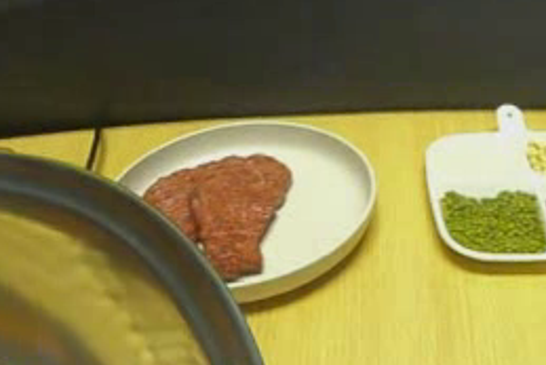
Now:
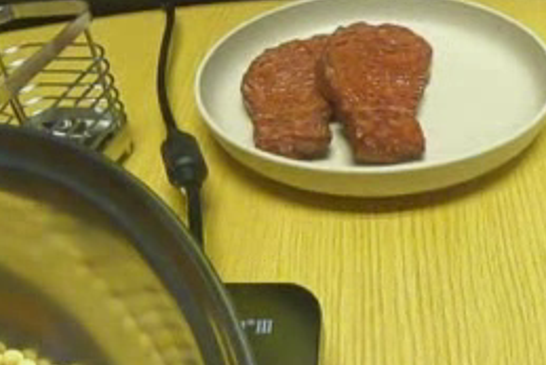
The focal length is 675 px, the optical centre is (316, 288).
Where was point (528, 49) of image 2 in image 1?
[362, 175]
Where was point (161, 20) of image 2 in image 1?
[90, 138]
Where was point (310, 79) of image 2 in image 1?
[184, 207]
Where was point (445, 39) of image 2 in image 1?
[303, 165]
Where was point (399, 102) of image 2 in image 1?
[249, 226]
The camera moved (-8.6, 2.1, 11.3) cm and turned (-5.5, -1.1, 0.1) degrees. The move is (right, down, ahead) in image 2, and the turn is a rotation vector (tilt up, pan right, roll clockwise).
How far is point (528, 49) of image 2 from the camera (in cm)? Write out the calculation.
Same point in image 1: (362, 175)
Lens distortion: too large to triangulate
Estimated depth ~ 37.3 cm
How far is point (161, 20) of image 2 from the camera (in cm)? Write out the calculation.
Same point in image 1: (90, 138)
Lens distortion: too large to triangulate
Estimated depth ~ 48.5 cm
